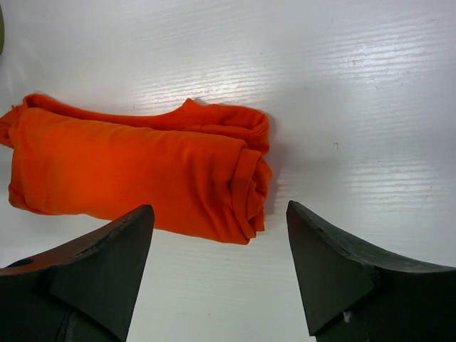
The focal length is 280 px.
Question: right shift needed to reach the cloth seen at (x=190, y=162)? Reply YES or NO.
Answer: NO

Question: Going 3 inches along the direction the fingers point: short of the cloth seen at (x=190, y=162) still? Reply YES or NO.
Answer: NO

